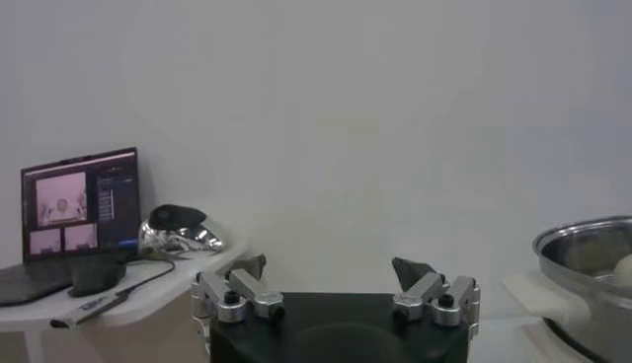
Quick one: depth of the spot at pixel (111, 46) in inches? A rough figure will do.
31
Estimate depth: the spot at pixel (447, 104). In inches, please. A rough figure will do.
25
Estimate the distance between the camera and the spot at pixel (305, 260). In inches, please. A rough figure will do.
28
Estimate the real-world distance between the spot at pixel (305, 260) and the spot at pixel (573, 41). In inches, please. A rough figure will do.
26
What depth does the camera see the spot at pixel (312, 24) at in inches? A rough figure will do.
27
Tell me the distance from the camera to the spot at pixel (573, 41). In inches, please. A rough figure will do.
23
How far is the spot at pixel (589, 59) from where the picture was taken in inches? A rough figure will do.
22
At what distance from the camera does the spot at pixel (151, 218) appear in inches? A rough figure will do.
27
